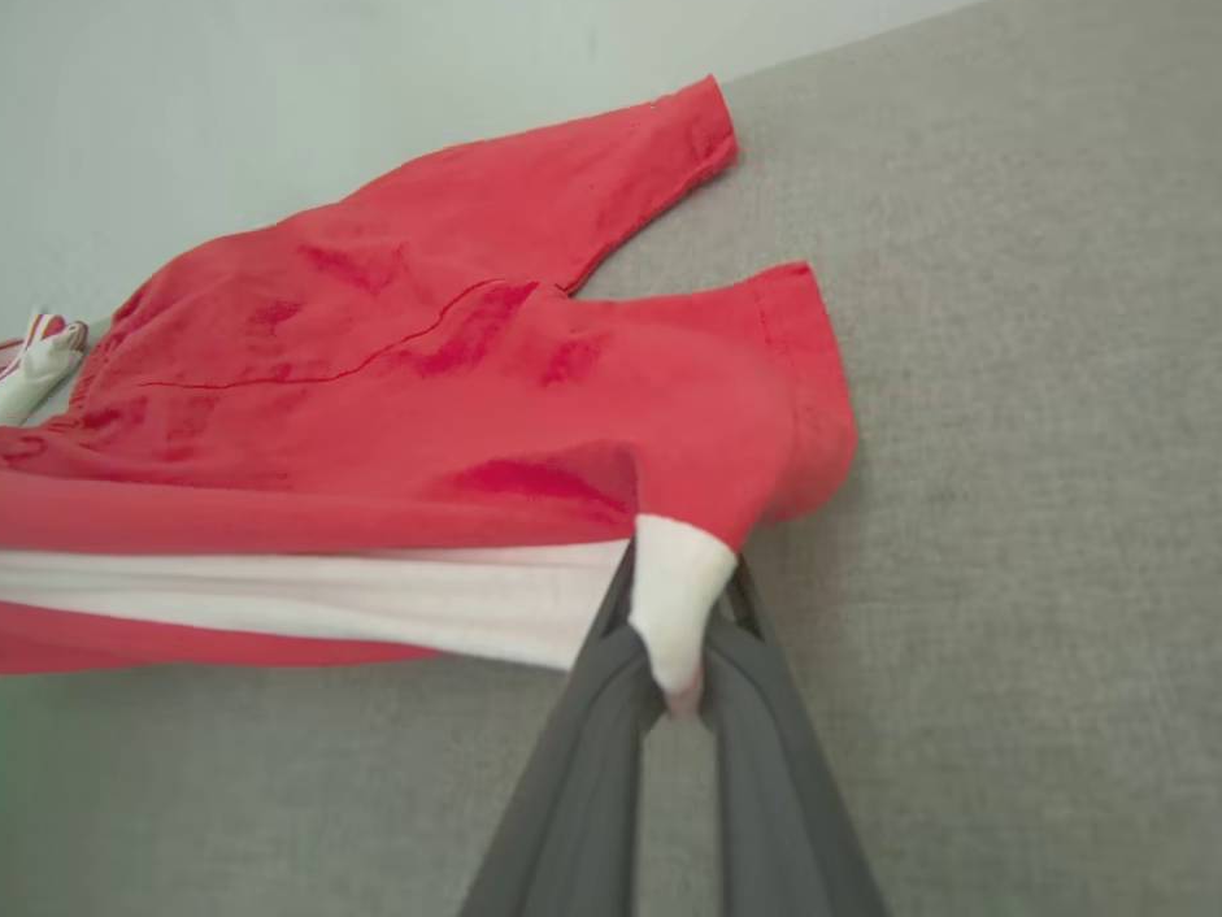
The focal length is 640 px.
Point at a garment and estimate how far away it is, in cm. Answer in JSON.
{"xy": [360, 389], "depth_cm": 22.0}
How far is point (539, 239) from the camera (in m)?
0.239
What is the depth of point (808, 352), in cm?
17.6
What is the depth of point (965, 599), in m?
0.137
